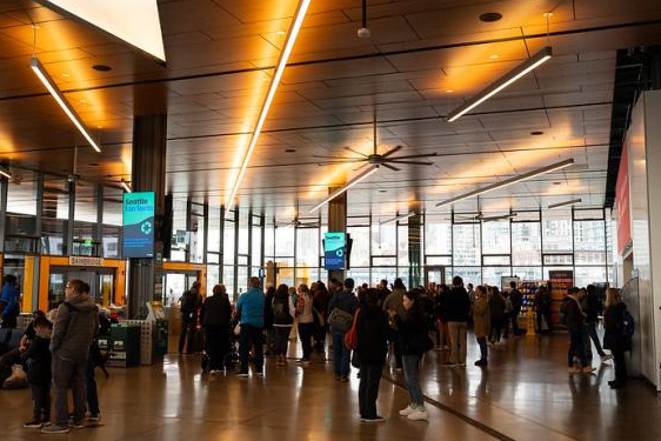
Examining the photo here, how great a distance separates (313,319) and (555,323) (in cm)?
1271

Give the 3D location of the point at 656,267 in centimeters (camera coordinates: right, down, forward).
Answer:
(417, 60, 909)

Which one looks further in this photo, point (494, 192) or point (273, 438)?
point (494, 192)

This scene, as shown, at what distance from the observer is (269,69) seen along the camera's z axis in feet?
33.3

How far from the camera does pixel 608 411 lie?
7.71 meters

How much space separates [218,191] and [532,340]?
10.2 meters

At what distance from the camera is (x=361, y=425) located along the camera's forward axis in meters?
6.90

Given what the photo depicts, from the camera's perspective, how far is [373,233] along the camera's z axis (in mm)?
29912

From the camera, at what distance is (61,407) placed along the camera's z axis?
662 centimetres

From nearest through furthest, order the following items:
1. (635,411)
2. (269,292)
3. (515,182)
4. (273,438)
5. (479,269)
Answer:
1. (273,438)
2. (635,411)
3. (269,292)
4. (515,182)
5. (479,269)

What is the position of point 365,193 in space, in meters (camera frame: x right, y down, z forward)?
(1.08, -0.84, 22.18)

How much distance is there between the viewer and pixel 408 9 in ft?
26.0

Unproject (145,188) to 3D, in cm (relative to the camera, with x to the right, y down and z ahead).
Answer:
(-333, -57, 1288)

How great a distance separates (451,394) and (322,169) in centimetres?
1005

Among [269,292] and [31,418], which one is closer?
[31,418]

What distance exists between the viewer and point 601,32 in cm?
868

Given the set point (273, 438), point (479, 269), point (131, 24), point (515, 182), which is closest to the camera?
point (273, 438)

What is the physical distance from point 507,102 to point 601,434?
21.6 ft

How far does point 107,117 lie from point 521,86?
724 centimetres

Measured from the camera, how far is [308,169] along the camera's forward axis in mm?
18165

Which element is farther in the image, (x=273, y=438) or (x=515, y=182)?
(x=515, y=182)

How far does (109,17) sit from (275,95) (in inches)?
129

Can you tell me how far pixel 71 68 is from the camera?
10.2 m
